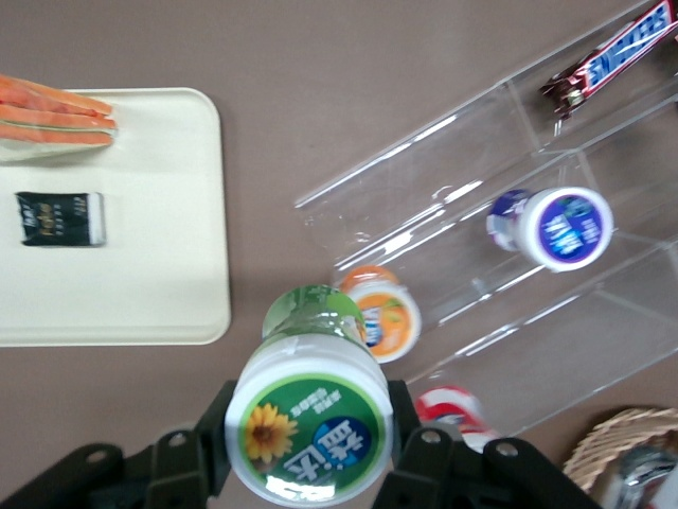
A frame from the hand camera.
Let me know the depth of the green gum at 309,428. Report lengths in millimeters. Around 127 millimeters.
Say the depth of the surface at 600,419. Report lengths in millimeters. Around 460 millimeters.
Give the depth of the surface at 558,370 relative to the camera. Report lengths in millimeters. Around 452 millimeters.
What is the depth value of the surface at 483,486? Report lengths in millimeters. Around 94 millimeters.
